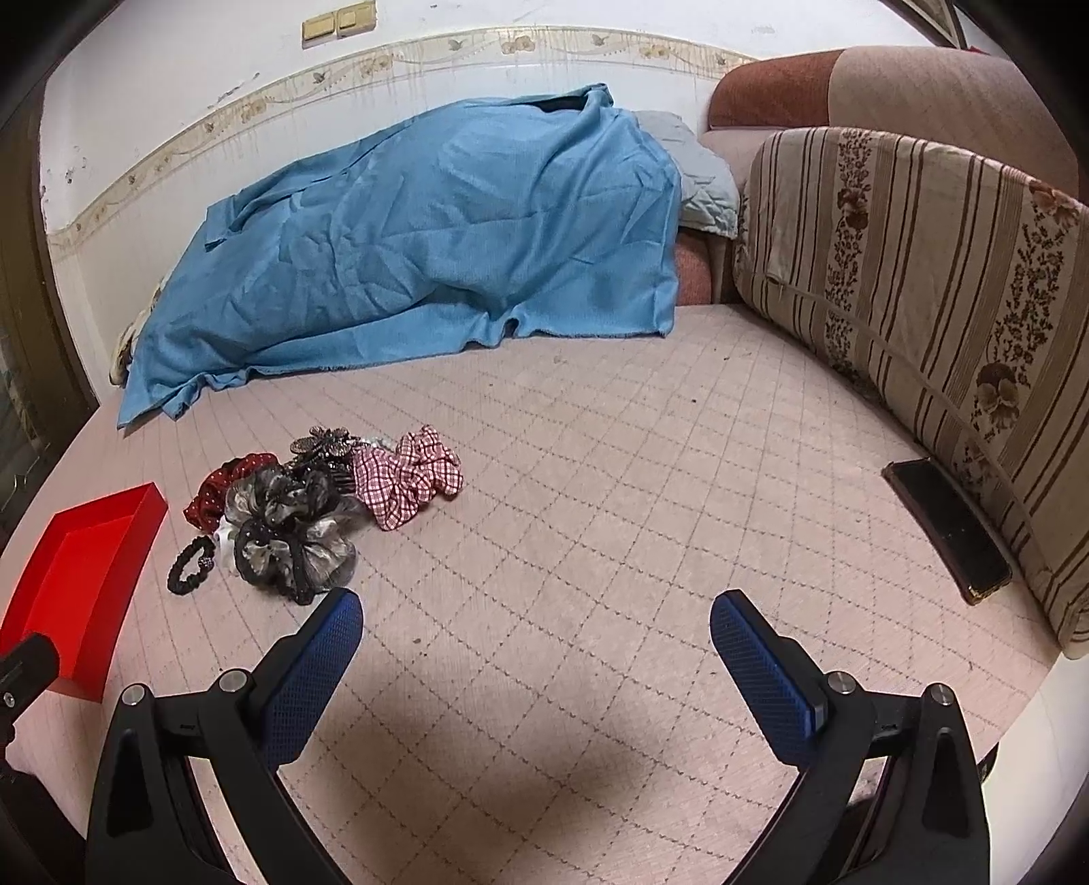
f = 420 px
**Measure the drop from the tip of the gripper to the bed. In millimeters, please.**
~99 mm

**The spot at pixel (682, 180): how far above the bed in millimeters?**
~211 mm

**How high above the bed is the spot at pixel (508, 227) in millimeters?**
~143 mm

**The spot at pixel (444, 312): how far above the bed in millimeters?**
~34 mm

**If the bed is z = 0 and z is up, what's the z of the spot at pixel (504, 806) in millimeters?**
~0 mm

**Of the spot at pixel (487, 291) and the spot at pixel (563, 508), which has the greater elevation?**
the spot at pixel (487, 291)

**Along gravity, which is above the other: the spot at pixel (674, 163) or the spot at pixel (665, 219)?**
the spot at pixel (674, 163)

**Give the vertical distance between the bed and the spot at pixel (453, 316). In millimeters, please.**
~26 mm

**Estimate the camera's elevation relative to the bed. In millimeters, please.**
~211 mm

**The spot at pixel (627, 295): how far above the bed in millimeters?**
~41 mm

